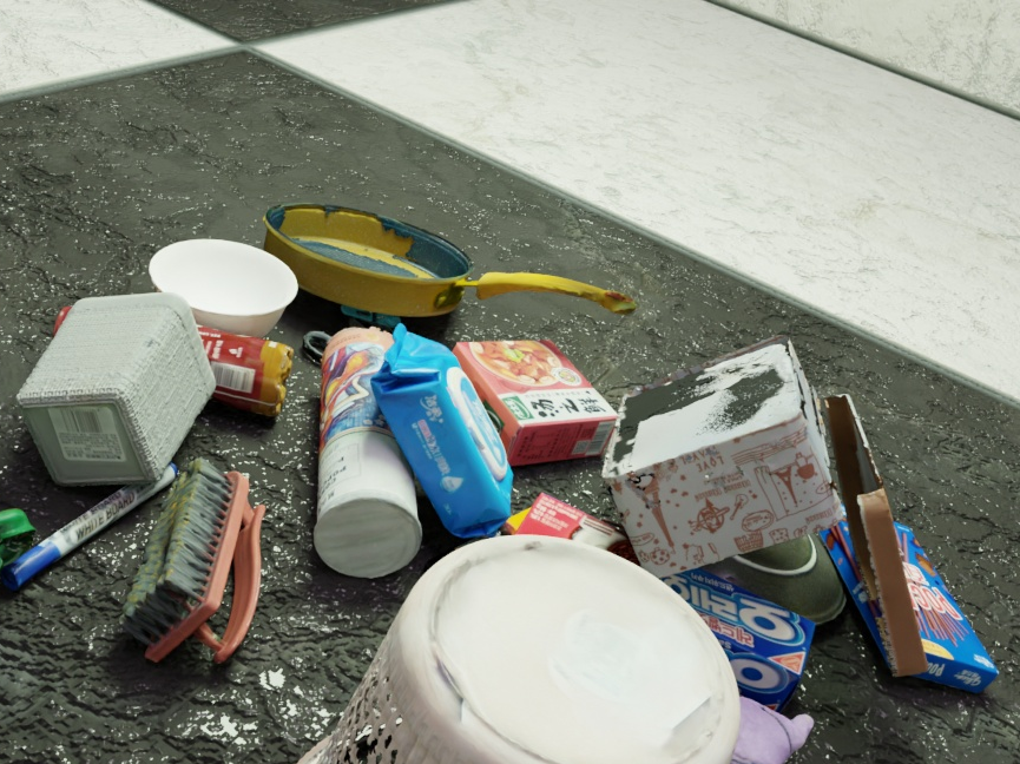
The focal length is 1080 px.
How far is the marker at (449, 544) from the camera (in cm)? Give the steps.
Opposite edges: (426, 545), (529, 505)
Physical size across the line of sight ≈ 8.0 cm
Apparent size = √((529 − 426)² + (545 − 505)²) = 110 px
Distance = focal length × physical size / apparent size = 1080 × 8.0 / 110 = 78.5 cm
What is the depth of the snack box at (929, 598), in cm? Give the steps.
Opposite edges: (845, 522), (944, 685)
Physical size across the line of sight ≈ 14.5 cm
Apparent size = √((944 − 845)² + (685 − 522)²) = 191 px
Distance = focal length × physical size / apparent size = 1080 × 14.5 / 191 = 82.0 cm
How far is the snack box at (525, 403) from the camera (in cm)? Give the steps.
Opposite edges: (455, 346), (600, 455)
Physical size across the line of sight ≈ 15.1 cm
Apparent size = √((600 − 455)² + (455 − 346)²) = 181 px
Distance = focal length × physical size / apparent size = 1080 × 15.1 / 181 = 90.1 cm
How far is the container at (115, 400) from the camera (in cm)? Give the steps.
Opposite edges: (18, 390), (214, 390)
Physical size across the line of sight ≈ 13.4 cm
Apparent size = 214 − 18 = 196 px
Distance = focal length × physical size / apparent size = 1080 × 13.4 / 196 = 73.8 cm
